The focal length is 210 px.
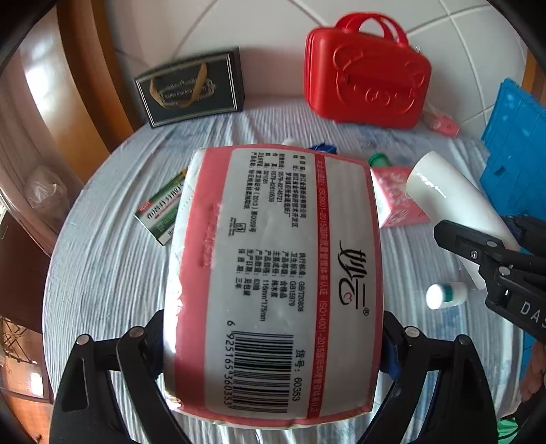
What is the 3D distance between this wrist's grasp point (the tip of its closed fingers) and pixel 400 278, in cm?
20.4

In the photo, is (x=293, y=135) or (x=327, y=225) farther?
(x=293, y=135)

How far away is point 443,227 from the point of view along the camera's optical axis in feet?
0.334

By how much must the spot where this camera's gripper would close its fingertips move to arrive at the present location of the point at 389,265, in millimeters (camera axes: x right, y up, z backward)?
(158, -12, -118)

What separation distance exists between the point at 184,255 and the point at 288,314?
0.043 metres

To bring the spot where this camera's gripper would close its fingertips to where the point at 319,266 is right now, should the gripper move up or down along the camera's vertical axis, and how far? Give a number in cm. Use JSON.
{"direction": "up", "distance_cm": 2.2}

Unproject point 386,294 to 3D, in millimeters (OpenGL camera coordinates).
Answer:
(144, -79, -228)

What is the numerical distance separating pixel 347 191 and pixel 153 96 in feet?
1.915

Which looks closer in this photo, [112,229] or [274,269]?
[274,269]

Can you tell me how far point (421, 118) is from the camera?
19.37 inches

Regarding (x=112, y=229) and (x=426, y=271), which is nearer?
(x=426, y=271)

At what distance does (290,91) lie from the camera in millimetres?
536

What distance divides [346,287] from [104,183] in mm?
557

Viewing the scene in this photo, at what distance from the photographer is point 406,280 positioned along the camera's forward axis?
0.234 m

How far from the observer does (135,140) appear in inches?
18.80

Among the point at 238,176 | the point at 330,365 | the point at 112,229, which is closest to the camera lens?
the point at 330,365

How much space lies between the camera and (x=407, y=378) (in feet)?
0.147

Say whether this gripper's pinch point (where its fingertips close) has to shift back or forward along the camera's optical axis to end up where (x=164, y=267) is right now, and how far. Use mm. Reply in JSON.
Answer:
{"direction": "forward", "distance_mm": 132}

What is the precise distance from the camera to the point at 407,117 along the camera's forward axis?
37.9cm

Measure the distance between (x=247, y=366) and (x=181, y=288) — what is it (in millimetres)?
36

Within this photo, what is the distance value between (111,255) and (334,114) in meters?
0.528

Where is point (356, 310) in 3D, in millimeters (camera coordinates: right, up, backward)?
(31, -29, -69)

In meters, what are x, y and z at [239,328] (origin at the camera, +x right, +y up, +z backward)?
(-0.011, -0.033, -0.065)

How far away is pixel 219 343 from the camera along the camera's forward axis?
0.205 ft

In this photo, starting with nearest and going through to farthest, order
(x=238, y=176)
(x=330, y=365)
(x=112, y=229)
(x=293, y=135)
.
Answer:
1. (x=330, y=365)
2. (x=238, y=176)
3. (x=112, y=229)
4. (x=293, y=135)

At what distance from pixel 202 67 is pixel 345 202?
1.665 feet

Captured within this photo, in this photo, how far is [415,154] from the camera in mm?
382
